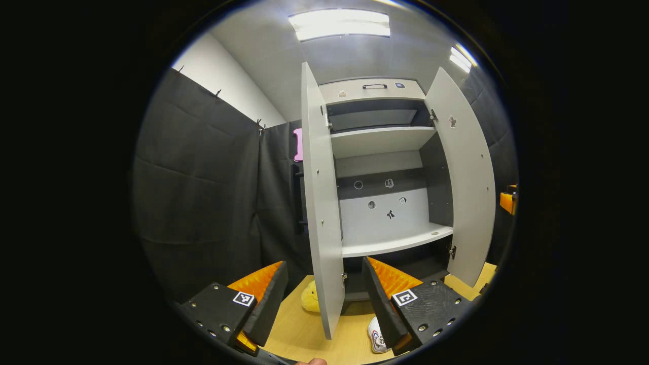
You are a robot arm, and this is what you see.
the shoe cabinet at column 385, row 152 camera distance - 75 centimeters
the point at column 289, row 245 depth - 120 centimeters
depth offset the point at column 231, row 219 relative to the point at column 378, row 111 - 43 centimeters
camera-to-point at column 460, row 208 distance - 43 centimeters
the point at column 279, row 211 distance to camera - 128 centimeters
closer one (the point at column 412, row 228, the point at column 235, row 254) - the point at column 412, row 228
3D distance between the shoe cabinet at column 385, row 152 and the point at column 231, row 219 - 117 centimeters
